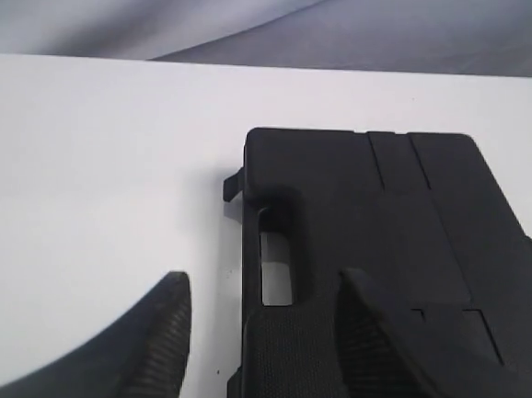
the case at 399,230 forward distance from tips along the gripper's pointing direction: 21.0 centimetres
lateral correction for the case at 399,230: 10.3 centimetres right
